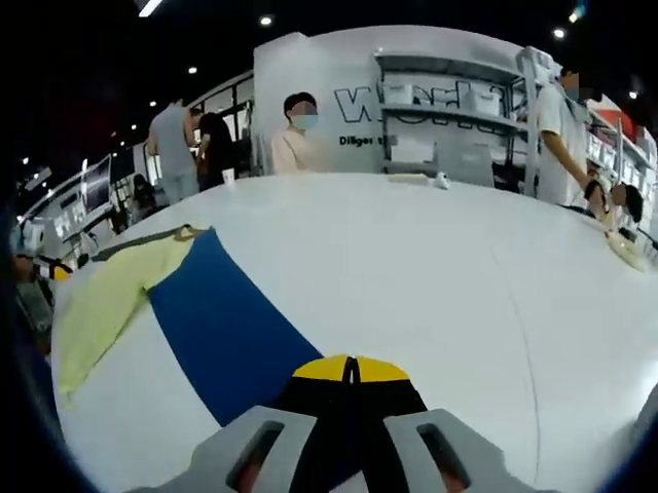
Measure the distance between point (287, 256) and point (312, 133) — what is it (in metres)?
2.66

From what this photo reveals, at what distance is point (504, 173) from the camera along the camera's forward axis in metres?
1.55

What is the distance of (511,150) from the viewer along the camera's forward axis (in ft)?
5.50

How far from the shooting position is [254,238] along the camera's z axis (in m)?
0.35

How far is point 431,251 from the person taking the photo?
28.4 centimetres

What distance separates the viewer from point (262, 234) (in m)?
0.36

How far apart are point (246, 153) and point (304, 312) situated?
288.7 cm

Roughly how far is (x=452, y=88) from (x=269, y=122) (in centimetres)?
229.1

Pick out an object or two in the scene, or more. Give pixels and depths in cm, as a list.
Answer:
- blue sleeve (221, 318): 18.5 cm

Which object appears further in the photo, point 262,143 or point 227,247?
point 262,143

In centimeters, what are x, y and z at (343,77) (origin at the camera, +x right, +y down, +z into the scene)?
(3.2, -218.0, 198.1)

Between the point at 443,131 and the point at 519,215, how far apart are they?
2122mm

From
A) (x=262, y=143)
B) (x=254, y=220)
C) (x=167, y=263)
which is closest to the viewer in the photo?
(x=167, y=263)

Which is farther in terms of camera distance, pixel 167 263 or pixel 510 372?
pixel 167 263

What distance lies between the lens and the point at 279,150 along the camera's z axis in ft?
3.61

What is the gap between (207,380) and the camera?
0.12 meters

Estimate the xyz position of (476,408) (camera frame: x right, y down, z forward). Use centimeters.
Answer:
(9.0, 10.1, 9.8)

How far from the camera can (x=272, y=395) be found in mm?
120
